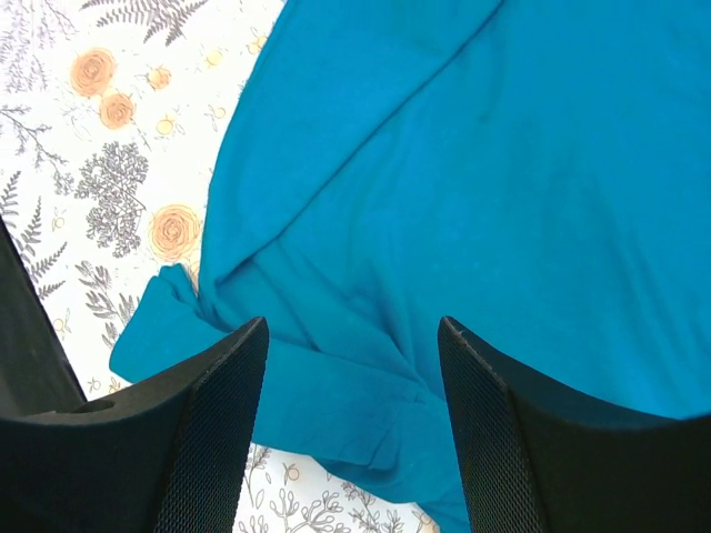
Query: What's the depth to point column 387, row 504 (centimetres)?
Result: Roughly 24.7 centimetres from the viewpoint.
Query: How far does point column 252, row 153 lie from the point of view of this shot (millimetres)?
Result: It's 288 millimetres away.
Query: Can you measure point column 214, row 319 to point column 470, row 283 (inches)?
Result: The distance is about 6.2 inches.
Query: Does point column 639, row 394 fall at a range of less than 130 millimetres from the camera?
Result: No.
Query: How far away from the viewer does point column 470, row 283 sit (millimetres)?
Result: Close to 252 millimetres.
